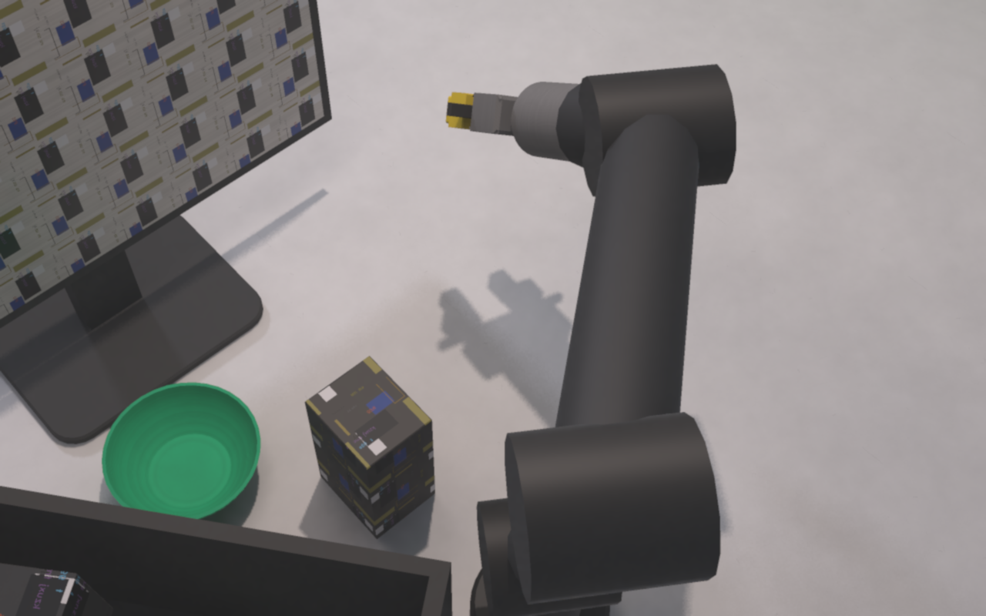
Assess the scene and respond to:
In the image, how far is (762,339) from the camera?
1.15 m

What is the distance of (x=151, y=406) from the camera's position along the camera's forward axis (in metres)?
1.06

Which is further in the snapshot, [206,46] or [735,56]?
[735,56]

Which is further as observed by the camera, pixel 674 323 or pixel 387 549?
pixel 387 549

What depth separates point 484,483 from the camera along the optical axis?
3.495 ft

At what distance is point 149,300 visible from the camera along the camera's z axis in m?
1.15

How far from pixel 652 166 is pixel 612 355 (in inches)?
6.74

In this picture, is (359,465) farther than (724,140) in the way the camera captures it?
Yes

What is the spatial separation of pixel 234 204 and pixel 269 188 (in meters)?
0.04

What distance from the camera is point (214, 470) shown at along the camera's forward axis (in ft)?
3.49

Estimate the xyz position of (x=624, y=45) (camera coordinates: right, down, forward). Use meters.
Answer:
(0.144, -0.288, 1.363)

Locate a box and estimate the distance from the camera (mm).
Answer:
(373, 446), 937 mm

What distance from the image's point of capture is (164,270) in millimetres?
1170

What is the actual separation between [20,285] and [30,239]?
0.05 meters

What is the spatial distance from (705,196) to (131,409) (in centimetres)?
58.8

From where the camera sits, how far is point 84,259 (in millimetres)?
1048

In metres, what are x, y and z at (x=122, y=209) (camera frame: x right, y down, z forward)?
(-0.310, -0.082, 1.041)

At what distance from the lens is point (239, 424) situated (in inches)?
41.95
